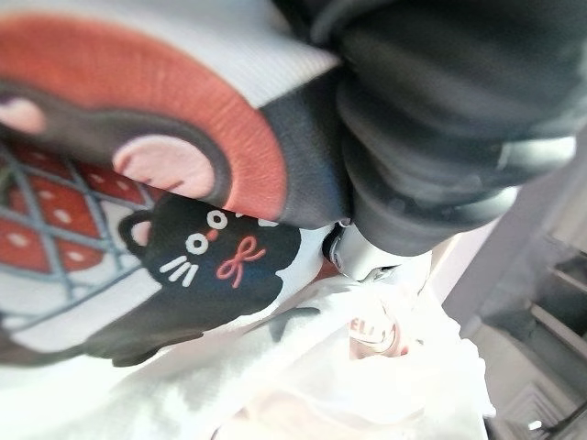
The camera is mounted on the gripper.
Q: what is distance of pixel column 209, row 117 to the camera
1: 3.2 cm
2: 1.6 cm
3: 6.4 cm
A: 3
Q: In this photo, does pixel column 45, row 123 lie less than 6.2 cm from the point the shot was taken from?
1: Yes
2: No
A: 2
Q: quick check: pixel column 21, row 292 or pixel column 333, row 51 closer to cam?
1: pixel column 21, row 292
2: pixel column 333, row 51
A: 2
